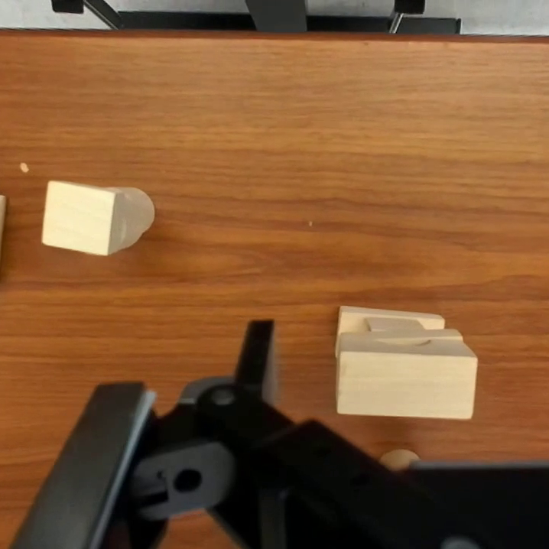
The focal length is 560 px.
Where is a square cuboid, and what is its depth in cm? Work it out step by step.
Position in the image: (79, 217)
Edges: (95, 255), (101, 187)
Size in pixels = √((101 - 95)² + (255 - 187)²) = 68 px
Real size ≈ 3.2 cm
Depth = focal length · real size / size in pixels = 560 · 3.2 / 68 = 26.4 cm
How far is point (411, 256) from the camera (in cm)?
34.1
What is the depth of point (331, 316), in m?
0.346
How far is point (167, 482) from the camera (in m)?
0.111
